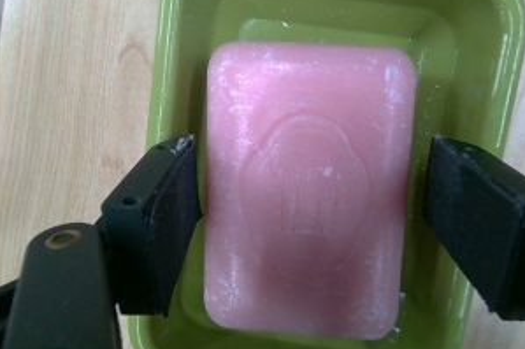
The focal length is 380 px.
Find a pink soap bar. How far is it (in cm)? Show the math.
Position in the image: (311, 100)
Edge pixels: (294, 331), (314, 44)
Size in the image = √((314 - 294)² + (331 - 44)²) = 288 px
Actual size ≈ 6.2 cm
Distance from the camera = focal length × actual size / size in the image = 380 × 6.2 / 288 = 8.2 cm
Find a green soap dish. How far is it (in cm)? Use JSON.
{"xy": [427, 0], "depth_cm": 9.9}
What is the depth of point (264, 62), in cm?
7.8
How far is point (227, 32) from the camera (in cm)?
11.0
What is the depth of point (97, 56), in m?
0.134
